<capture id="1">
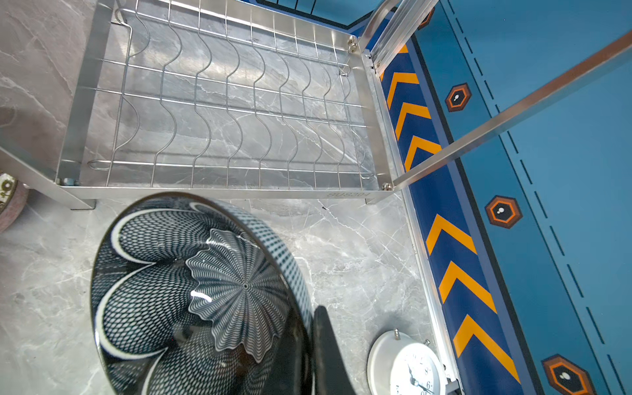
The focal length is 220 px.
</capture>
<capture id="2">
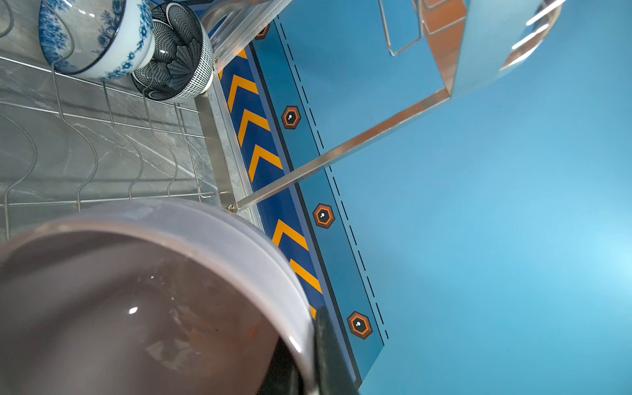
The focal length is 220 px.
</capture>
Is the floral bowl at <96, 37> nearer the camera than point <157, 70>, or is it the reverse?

the floral bowl at <96, 37>

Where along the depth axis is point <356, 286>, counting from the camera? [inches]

16.1 inches

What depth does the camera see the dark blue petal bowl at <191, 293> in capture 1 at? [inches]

5.5 inches

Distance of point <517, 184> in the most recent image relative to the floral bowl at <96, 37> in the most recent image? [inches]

21.2 inches

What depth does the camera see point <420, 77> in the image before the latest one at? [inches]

18.4 inches

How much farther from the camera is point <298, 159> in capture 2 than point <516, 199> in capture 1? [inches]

5.2 inches

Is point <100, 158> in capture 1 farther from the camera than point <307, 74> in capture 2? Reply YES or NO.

NO

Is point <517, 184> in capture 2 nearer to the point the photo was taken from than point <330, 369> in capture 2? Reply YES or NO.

NO

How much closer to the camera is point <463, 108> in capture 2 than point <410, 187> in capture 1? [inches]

7.1 inches

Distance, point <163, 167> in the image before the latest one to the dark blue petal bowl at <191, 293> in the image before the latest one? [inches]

8.1 inches

